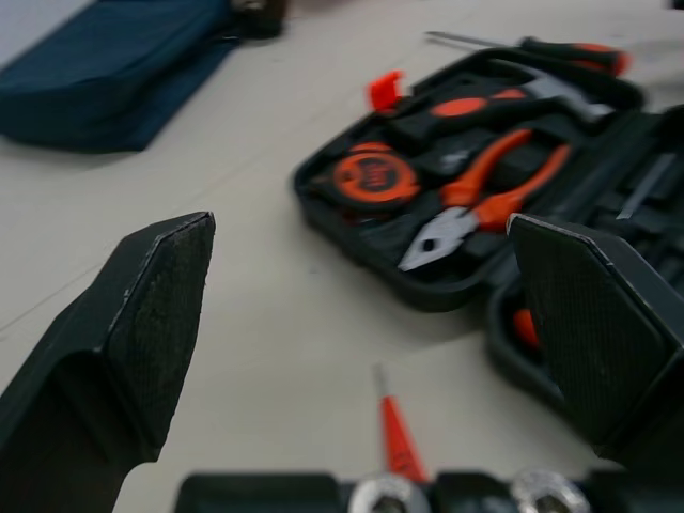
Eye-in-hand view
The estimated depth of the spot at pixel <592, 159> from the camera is 264 mm.
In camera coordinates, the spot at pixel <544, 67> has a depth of 338 mm.
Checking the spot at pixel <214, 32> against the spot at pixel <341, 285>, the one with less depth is the spot at pixel <341, 285>.
